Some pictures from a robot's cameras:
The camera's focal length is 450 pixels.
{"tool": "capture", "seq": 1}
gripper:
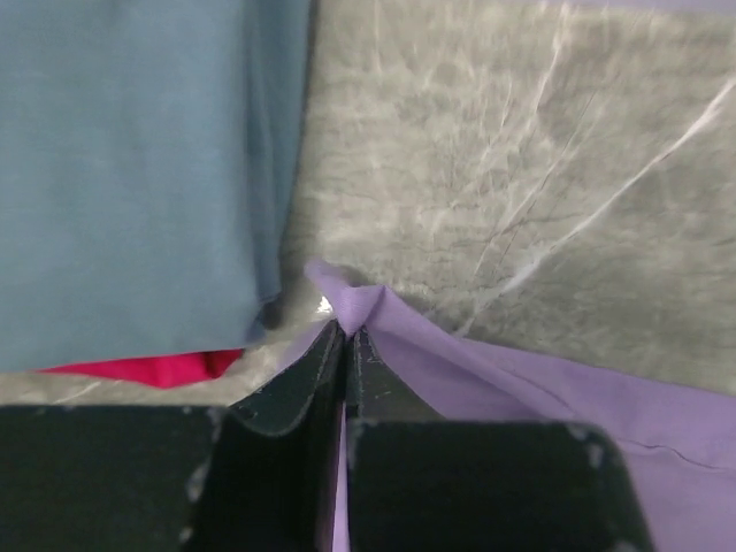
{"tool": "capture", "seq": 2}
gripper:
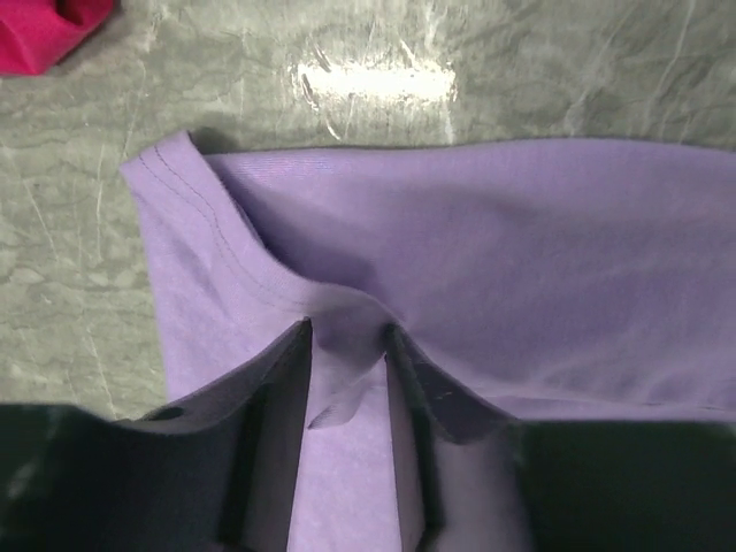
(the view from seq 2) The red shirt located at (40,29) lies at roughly thirteen centimetres from the camera.
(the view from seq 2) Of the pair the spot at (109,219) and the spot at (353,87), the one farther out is the spot at (109,219).
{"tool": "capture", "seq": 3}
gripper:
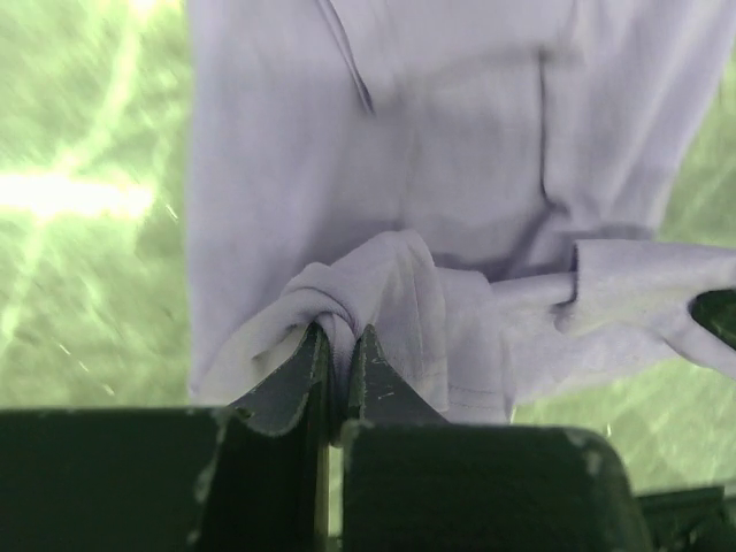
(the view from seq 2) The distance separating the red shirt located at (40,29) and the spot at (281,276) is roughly ten centimetres.
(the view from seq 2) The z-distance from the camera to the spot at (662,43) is eleven centimetres.
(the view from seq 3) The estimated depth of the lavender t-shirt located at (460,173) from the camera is twenty centimetres.
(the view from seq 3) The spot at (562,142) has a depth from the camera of twenty-one centimetres.
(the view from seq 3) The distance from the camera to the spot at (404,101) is eighteen centimetres.
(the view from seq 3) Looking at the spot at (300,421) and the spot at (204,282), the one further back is the spot at (204,282).
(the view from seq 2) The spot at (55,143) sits seventeen centimetres from the camera.
